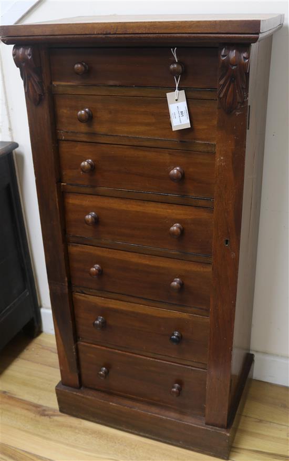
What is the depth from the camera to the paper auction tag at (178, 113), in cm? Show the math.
Edge pixels: (175, 91), (181, 130)
Real size across the line of sight ≈ 10.0 cm
Apparent size = √((181 - 175)² + (130 - 91)²) = 39 px
Focal length ≈ 480 px
Depth = focal length · real size / apparent size = 480 · 10.0 / 39 = 123.1 cm
